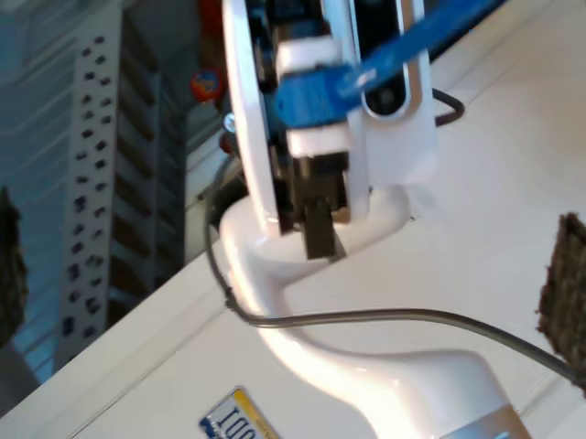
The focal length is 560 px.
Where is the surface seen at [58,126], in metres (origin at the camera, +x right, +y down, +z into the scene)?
(-1.469, -0.552, 3.417)

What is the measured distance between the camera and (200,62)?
149.89 inches

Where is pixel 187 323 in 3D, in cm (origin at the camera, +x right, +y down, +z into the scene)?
(-33.5, 31.6, 166.6)

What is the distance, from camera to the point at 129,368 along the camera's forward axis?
1.654m

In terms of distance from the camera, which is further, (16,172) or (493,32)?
(16,172)

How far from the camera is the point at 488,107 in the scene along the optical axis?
5.820 ft

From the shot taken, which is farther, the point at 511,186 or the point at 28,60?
the point at 28,60

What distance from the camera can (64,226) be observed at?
337.9cm

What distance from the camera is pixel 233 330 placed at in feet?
5.354

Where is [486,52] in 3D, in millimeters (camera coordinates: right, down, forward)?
(605, -534, 1819)

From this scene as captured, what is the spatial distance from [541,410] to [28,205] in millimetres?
3062

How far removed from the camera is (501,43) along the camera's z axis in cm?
181.8

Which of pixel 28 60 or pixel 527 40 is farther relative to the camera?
pixel 28 60

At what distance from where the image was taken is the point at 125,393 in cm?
163.2

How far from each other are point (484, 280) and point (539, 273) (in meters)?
0.154

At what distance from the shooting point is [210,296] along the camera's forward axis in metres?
1.676

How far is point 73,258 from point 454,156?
244.9cm

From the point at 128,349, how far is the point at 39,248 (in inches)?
80.76

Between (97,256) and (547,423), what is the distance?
2.611 m

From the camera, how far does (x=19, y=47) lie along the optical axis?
331.1 cm

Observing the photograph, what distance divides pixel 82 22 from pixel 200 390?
2604 millimetres
